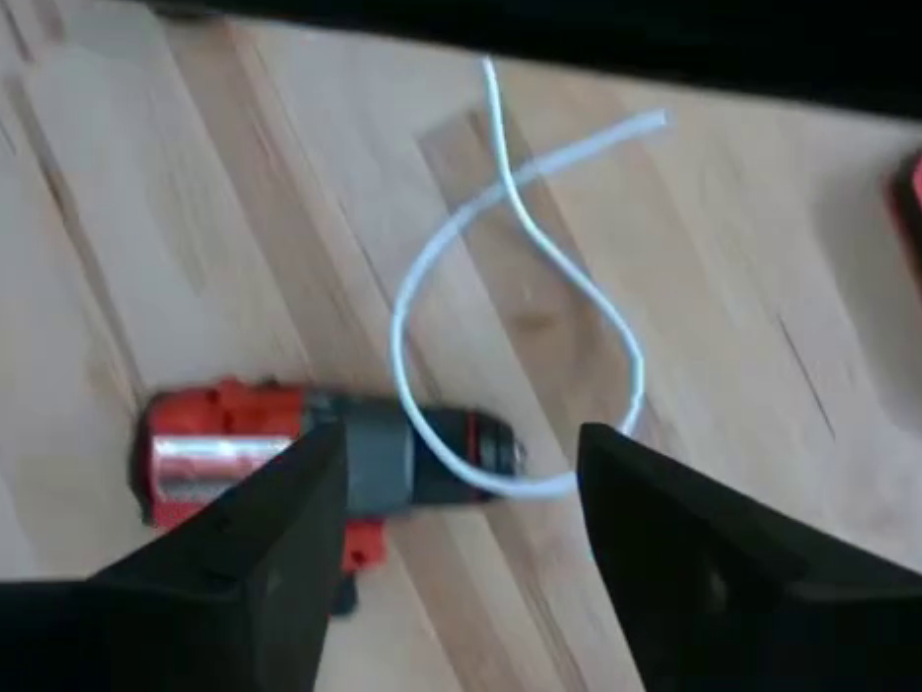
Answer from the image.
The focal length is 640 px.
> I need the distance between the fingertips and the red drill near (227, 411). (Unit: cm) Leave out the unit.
15.9
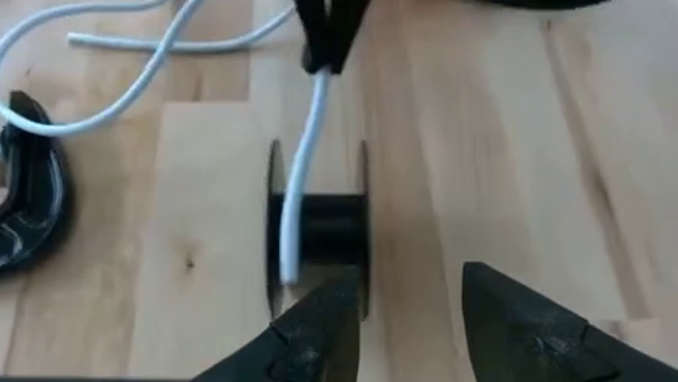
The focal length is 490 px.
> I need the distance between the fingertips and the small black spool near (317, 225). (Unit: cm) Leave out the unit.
7.4
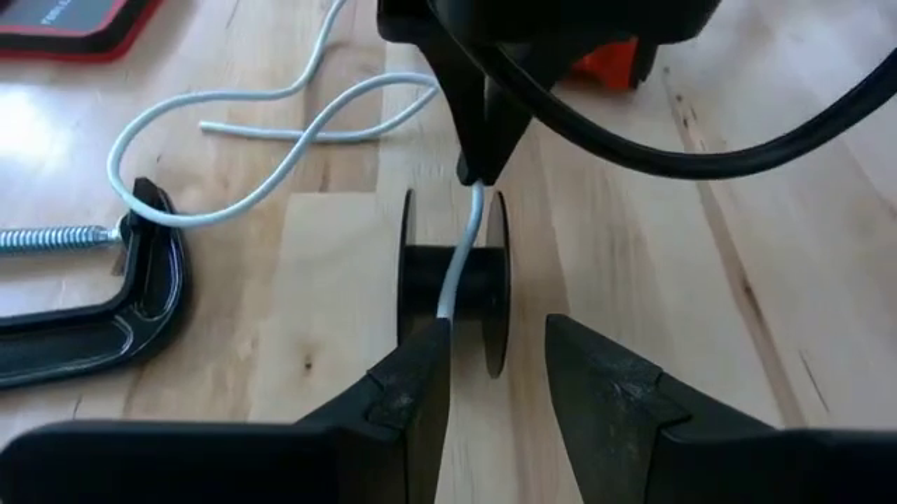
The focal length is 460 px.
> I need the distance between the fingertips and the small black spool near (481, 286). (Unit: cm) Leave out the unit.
5.0
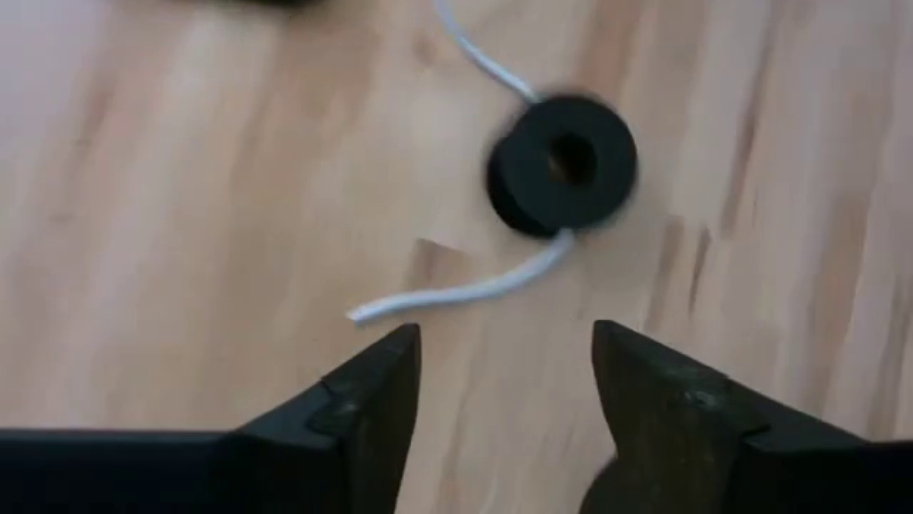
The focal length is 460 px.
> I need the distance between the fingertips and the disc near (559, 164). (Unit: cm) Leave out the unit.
13.2
